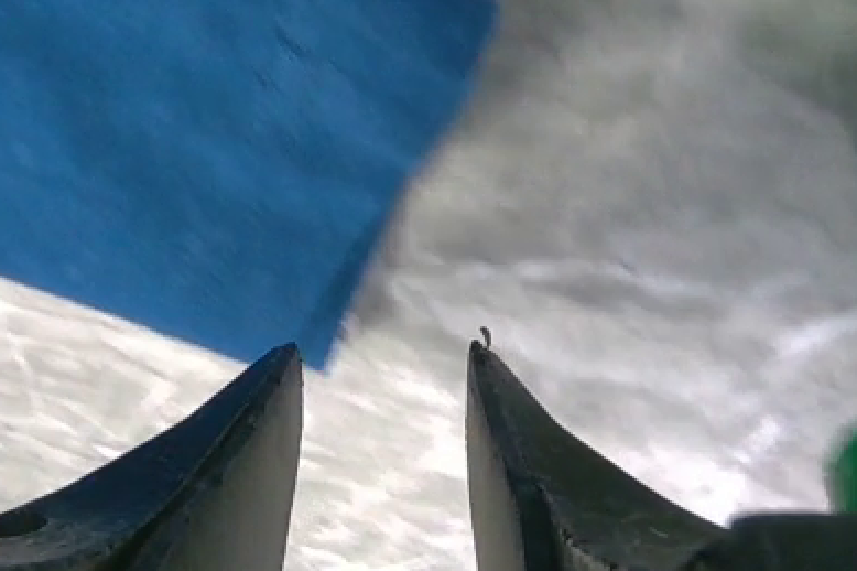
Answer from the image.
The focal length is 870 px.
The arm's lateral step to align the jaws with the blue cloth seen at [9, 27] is 59 millimeters to the left.
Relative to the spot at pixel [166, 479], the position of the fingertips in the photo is higher.
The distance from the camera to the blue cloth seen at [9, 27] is 137 millimeters.
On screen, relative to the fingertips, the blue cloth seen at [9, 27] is higher.
